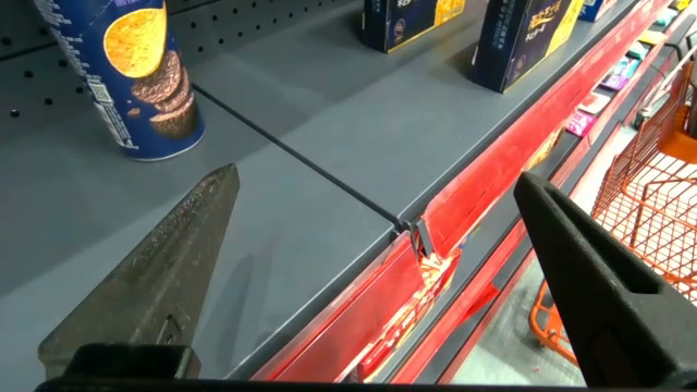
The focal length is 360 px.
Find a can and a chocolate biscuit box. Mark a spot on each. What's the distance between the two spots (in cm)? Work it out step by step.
Can: pixel (114, 39), depth ≈ 20.9 cm
Chocolate biscuit box: pixel (528, 25), depth ≈ 30.7 cm
Difference in the image plane ≈ 30.2 cm
Depth difference = 30.7 − 20.9 = 9.8 cm
Total distance = √(difference in the image plane² + depth difference²) = √(30.2² + 9.8²) = 31.8 cm
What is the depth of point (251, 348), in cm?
17.9
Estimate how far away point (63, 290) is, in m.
0.197
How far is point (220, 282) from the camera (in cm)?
20.3
